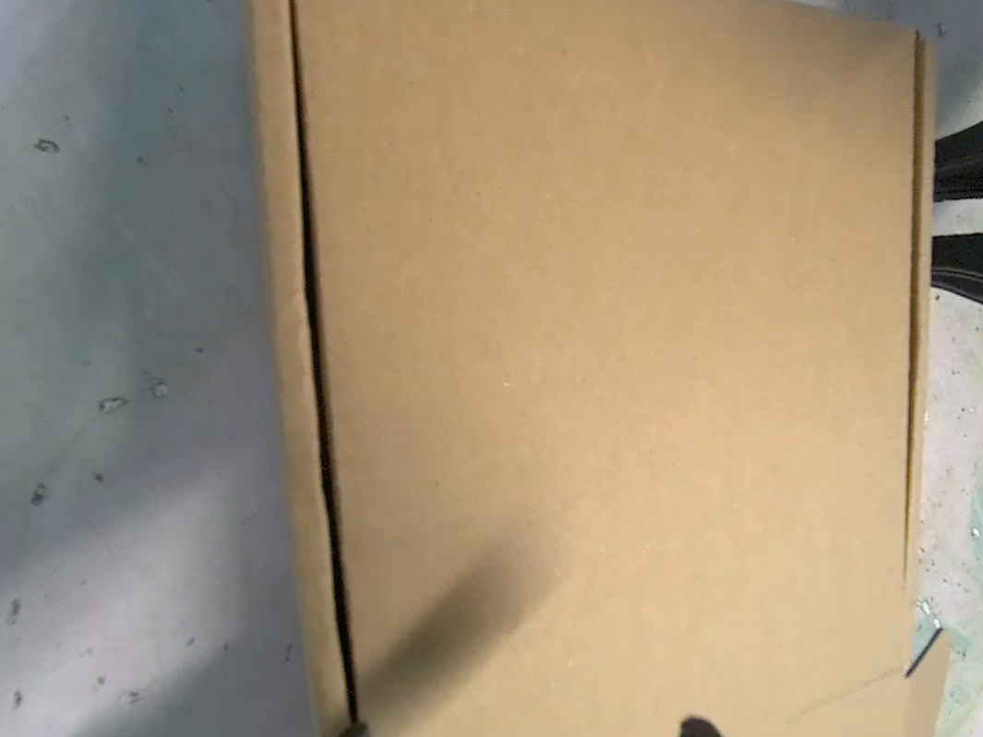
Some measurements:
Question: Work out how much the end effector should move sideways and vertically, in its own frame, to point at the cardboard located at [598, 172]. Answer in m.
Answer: Shift 0.013 m right and 0.068 m up.

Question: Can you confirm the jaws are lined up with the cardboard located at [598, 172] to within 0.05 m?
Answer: no

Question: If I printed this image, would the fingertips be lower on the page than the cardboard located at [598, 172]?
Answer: Yes.

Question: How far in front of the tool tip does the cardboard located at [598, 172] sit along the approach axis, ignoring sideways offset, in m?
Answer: 0.058 m more.

